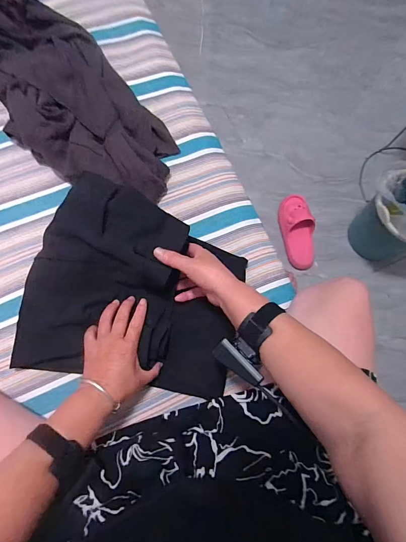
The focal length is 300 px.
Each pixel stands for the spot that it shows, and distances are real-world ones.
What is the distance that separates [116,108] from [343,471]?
2.151 ft

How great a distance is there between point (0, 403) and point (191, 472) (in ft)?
0.98

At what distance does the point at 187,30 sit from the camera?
1.51m

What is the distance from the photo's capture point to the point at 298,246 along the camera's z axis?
1068 millimetres

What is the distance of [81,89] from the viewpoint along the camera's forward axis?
57.3 centimetres

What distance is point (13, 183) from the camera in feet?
1.87

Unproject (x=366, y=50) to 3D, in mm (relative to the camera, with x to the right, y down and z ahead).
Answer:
(889, -1195, 1649)

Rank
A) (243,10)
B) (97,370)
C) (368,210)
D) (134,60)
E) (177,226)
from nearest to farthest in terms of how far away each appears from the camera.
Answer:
(97,370) → (177,226) → (134,60) → (368,210) → (243,10)

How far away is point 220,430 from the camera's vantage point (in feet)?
1.33

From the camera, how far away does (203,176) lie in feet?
1.92

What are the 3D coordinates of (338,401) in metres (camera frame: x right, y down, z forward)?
(0.131, 0.126, 0.293)

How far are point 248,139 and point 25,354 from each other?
117.3cm

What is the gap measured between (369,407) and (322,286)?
0.23 metres

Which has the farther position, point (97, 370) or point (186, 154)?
point (186, 154)

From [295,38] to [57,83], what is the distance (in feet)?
4.96

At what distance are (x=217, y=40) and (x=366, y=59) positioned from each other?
0.80 metres

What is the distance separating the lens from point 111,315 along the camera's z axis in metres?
0.47

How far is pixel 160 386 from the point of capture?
48.6 cm

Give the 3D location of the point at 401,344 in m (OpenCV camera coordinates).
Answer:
(0.698, 0.258, 1.068)

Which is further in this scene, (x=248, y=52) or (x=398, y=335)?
(x=248, y=52)

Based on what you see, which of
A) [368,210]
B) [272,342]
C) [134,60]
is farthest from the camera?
[368,210]

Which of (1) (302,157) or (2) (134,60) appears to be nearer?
(2) (134,60)

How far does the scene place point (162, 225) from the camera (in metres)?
0.46
